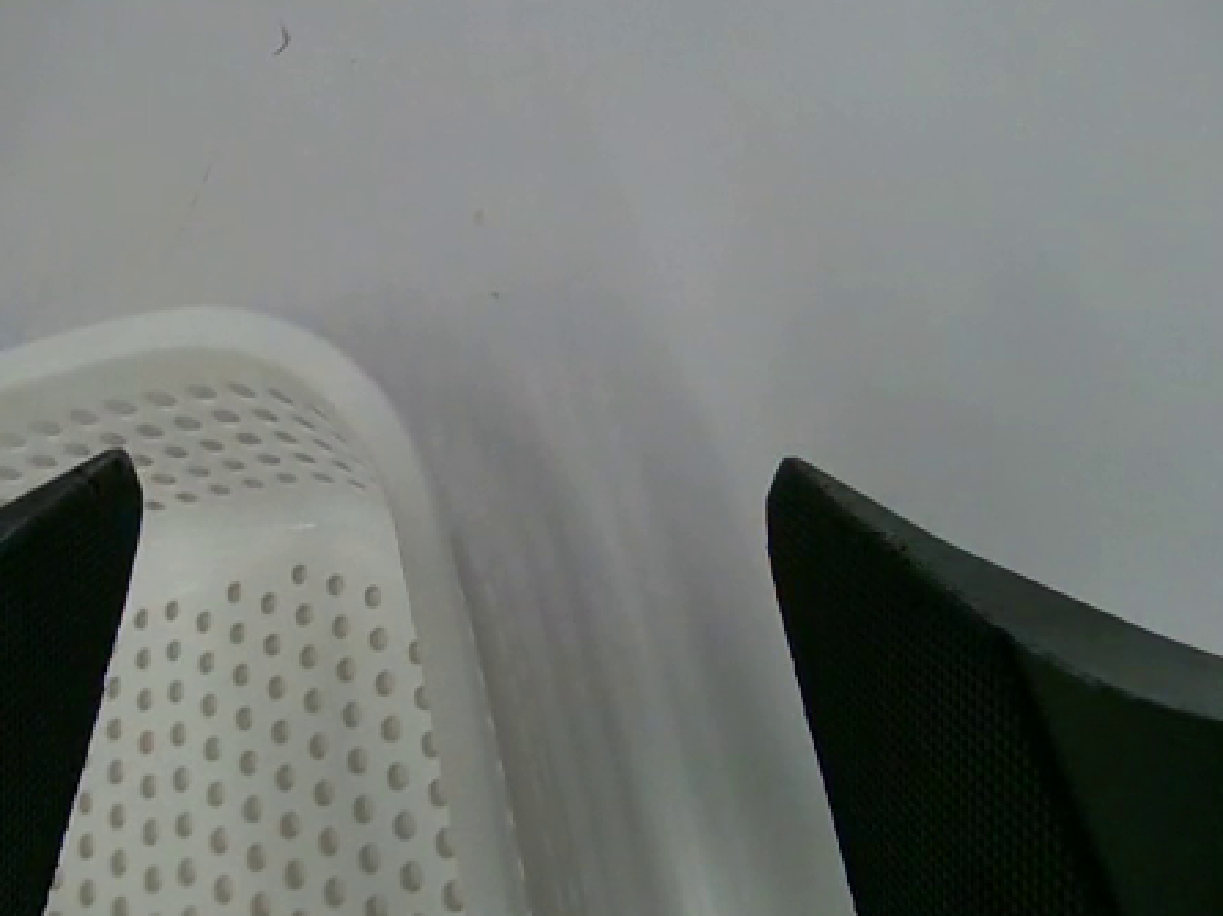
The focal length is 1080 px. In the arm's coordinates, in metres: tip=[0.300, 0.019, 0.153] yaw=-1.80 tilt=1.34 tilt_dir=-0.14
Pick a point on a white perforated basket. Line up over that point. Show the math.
White perforated basket: pixel (292, 840)
Where the gripper would land: (666, 657)
Offset right in the image ≈ -0.099 m
Offset up in the image ≈ -0.041 m
Image right, in the arm's axes = (cos(yaw), sin(yaw)) = (cos(-1.80), sin(-1.80)) = (-0.227, -0.974)
Image up, in the arm's axes = (-sin(yaw), cos(yaw)) = (0.974, -0.227)
Move = offset right × image right + offset up × image up = -0.099 × (-0.227, -0.974) + (-0.041) × (0.974, -0.227) = (-0.017, 0.106) m
New position = tip + move = (0.300, 0.019) + (-0.017, 0.106) = (0.283, 0.125) m
Length of the move = √((-0.017)² + 0.106²) = 0.107 m
Already lined up (within 0.02 m)? 0.107 ≥ 0.02, so no
